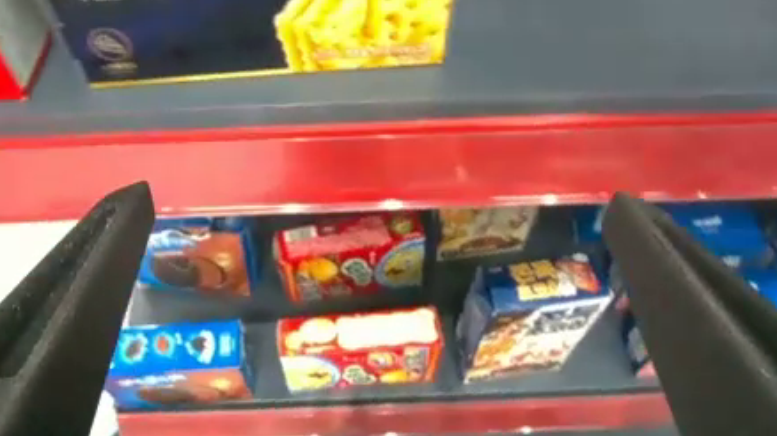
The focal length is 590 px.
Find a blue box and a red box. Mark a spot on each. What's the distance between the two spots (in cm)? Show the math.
Blue box: pixel (180, 365), depth ≈ 52.3 cm
Red box: pixel (353, 254), depth ≈ 56.9 cm
Difference across the image ≈ 18.6 cm
Depth difference = 56.9 − 52.3 = 4.6 cm
Distance = √(difference across the image² + depth difference²) = √(18.6² + 4.6²) = 19.2 cm
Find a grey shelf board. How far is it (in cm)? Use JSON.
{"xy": [637, 13], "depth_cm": 28.0}
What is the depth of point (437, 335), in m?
0.538
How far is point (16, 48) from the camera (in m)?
0.238
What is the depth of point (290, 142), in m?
0.239
